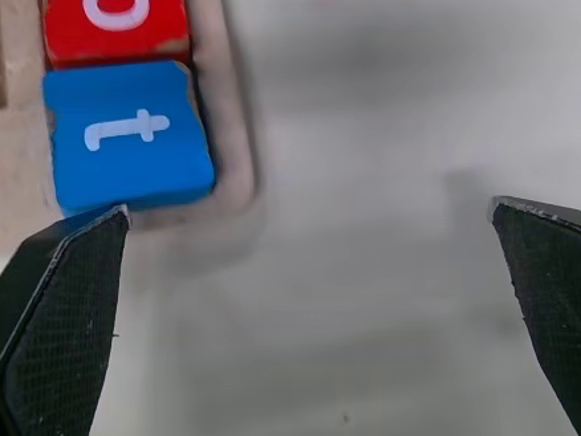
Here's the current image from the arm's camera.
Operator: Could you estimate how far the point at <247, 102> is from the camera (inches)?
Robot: 4.9 in
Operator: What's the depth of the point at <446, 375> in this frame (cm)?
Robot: 11.7 cm
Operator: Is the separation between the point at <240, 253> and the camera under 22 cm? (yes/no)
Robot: Yes
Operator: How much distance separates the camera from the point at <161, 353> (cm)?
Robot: 11.2 cm
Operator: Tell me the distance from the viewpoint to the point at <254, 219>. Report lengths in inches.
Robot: 4.8 in
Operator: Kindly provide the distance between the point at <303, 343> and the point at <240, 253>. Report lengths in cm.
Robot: 2.4 cm
